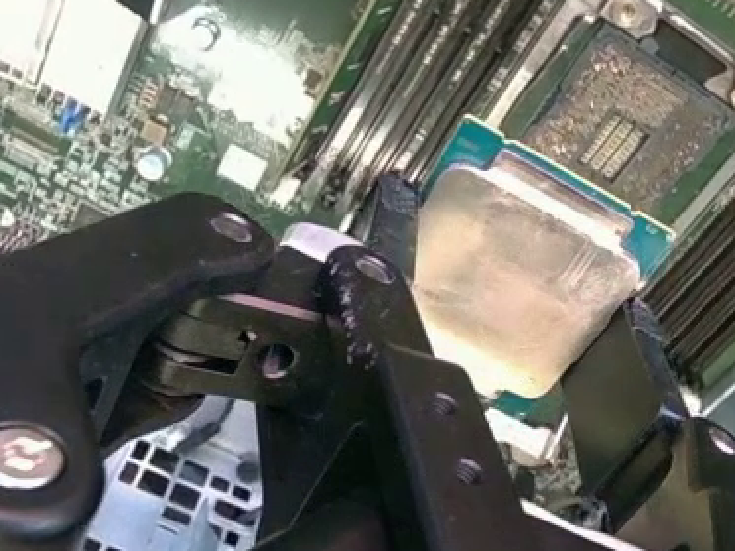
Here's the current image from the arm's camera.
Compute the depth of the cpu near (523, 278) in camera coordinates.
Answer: about 141 mm
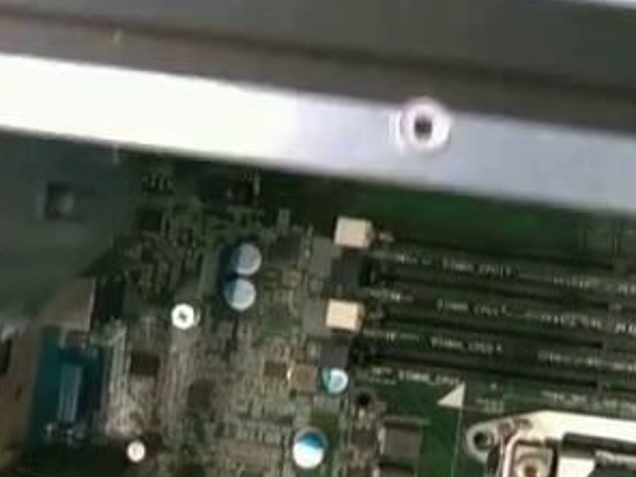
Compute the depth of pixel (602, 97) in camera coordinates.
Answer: about 75 mm
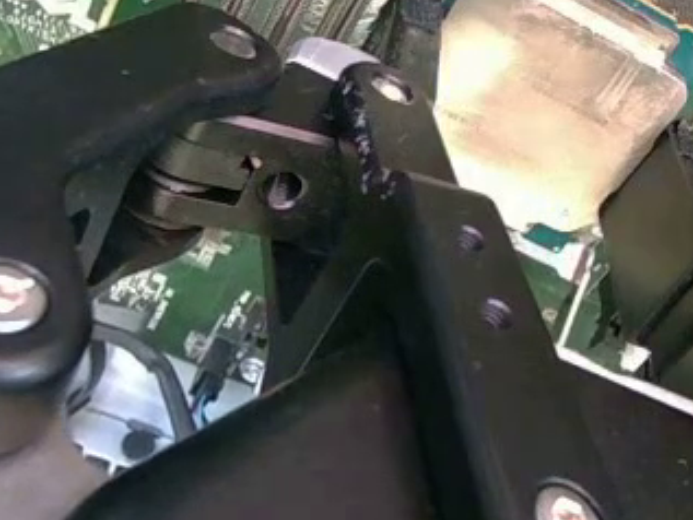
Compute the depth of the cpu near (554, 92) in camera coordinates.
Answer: about 137 mm
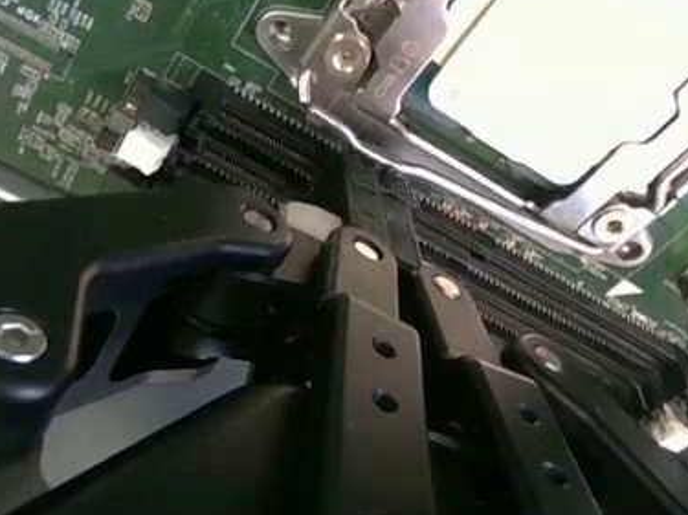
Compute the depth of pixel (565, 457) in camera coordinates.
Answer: about 91 mm
